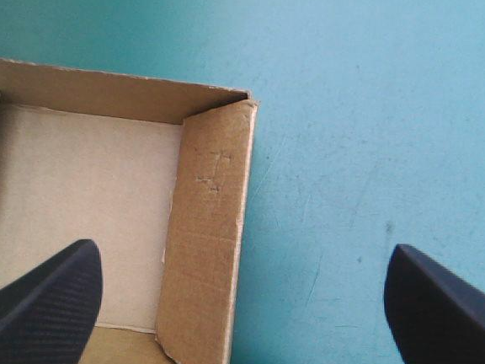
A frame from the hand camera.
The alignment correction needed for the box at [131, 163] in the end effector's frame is 9.4cm left and 5.5cm down.
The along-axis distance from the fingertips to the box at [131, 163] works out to 23.1cm.
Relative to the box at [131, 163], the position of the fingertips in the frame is lower.
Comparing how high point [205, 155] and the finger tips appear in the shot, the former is higher.
